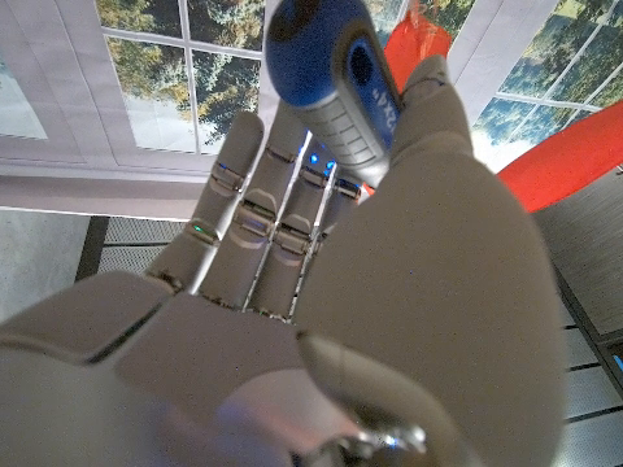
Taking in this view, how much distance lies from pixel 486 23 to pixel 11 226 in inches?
52.25

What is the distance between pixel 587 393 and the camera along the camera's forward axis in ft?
5.042

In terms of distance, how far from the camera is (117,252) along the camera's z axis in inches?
53.18

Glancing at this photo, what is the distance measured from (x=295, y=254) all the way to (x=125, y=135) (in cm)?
59.4

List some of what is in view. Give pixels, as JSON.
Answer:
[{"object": "screwdriver", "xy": [332, 78]}]

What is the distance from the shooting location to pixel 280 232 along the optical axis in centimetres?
12.0

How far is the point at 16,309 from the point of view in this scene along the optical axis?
2.927 feet

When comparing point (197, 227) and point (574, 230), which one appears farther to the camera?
point (574, 230)

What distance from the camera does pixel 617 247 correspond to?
1.566 meters

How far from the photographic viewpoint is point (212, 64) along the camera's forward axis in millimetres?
487

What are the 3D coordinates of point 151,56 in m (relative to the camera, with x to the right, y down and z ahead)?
(-0.255, -0.260, 0.464)

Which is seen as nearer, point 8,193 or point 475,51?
point 475,51

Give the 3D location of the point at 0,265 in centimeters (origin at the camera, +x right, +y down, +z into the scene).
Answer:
(-92.1, 8.8, 83.5)

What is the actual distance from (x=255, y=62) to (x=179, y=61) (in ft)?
0.397

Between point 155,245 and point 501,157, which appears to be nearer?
point 501,157

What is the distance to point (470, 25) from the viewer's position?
50.8 cm

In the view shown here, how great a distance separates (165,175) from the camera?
0.650 metres

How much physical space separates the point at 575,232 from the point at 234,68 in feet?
6.979
